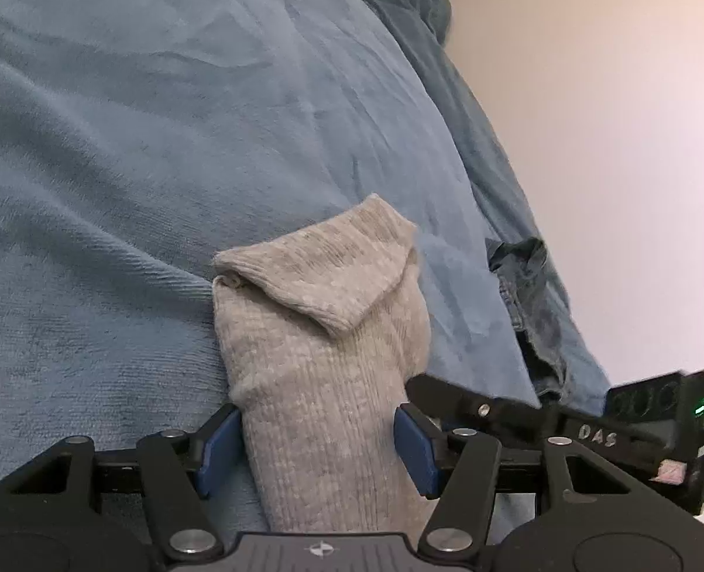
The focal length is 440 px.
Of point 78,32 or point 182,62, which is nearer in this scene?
point 78,32

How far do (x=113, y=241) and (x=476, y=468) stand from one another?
0.430 ft

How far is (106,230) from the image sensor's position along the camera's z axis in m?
0.14

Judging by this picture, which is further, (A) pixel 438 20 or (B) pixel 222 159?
(A) pixel 438 20

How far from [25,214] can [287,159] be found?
6.02 inches

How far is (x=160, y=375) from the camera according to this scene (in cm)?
13.0

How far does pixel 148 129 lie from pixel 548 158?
1.19 m

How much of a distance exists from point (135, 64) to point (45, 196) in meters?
0.09

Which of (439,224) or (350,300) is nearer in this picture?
(350,300)

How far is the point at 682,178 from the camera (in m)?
0.91

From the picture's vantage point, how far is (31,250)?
109 mm

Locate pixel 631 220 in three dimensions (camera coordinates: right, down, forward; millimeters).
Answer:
(740, -183, 975)

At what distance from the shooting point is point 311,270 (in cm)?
16.5

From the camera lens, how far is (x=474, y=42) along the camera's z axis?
129.4 centimetres

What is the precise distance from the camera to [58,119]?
0.424 feet

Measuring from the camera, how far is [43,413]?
9.5 cm

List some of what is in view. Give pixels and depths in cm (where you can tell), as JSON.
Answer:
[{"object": "crumpled denim garment", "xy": [528, 308]}, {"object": "blue blanket", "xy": [59, 138], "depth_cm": 12.8}, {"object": "grey sock", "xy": [323, 349], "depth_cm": 14.5}]

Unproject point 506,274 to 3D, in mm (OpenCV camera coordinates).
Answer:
(192, -16, 519)
